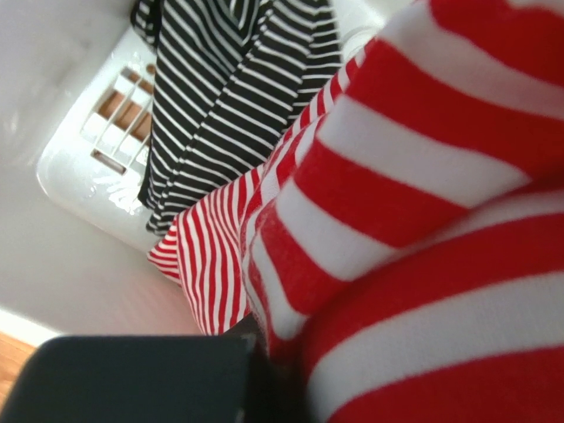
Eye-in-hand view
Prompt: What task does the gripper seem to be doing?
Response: Handling laundry at a basket

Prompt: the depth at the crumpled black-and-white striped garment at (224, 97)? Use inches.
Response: Roughly 10.9 inches.

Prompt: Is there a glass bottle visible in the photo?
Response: No

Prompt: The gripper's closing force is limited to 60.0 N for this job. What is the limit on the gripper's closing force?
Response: 60.0 N

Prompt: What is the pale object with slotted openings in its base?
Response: A plastic basket or bin

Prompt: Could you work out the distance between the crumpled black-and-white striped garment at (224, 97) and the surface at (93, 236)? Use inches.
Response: Roughly 6.0 inches.

